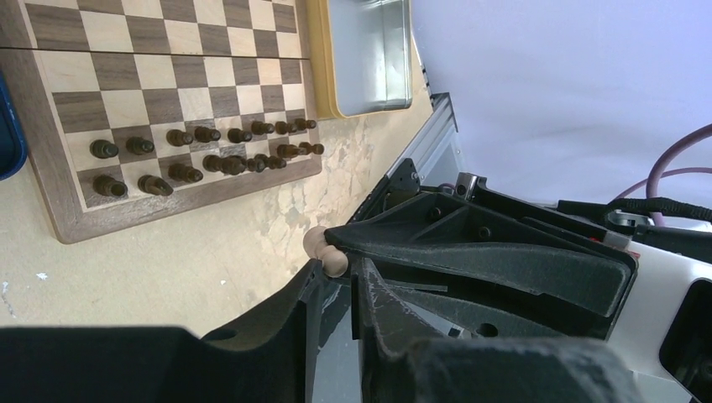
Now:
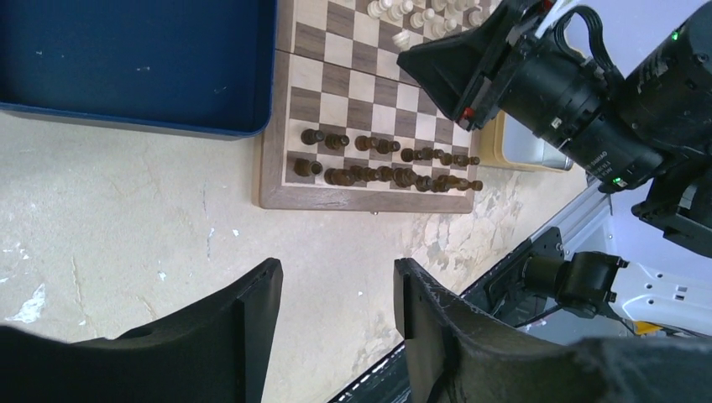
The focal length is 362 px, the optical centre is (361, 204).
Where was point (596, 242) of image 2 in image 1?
[447, 159]
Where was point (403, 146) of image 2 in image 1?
[228, 128]
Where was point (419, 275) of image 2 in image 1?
on the gripper
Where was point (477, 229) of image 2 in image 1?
[333, 182]
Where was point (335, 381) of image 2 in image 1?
hidden
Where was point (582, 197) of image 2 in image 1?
[430, 122]
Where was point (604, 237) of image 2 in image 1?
[453, 153]
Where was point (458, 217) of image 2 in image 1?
[309, 178]
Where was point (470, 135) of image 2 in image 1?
[303, 94]
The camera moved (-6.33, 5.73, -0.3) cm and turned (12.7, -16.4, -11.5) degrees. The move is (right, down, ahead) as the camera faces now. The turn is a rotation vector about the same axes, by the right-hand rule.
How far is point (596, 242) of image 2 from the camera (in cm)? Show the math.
Same point in image 1: (447, 159)
Lens distortion: small
With the camera's turn undone = (447, 159) rotated by (-12.7, 16.4, 11.5) degrees = (568, 271)
Disparity in y = 271 - 242 = 29 px
Pixels from centre = 271 - 204 = 67 px
Depth = (focal length × move down - pixels from centre × move ahead) / disparity = (362 × 5.73 - 67 × (-0.3)) / 29 = (2074.26 - (-20.1)) / 29 = 2094.36 / 29 = 72.2 cm
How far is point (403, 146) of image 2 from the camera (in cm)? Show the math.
Same point in image 1: (228, 128)
Lens distortion: small
With the camera's turn undone = (228, 128) rotated by (-12.7, 16.4, 11.5) degrees = (347, 198)
Disparity in x = 347 - 403 = -56 px
Pixels from centre = 347 - 361 = -14 px
Depth = (focal length × move right - pixels from centre × move ahead) / disparity = (362 × (-6.33) - (-14) × (-0.3)) / (-56) = (-2291.46 - 4.2) / (-56) = -2295.66 / (-56) = 41.0 cm
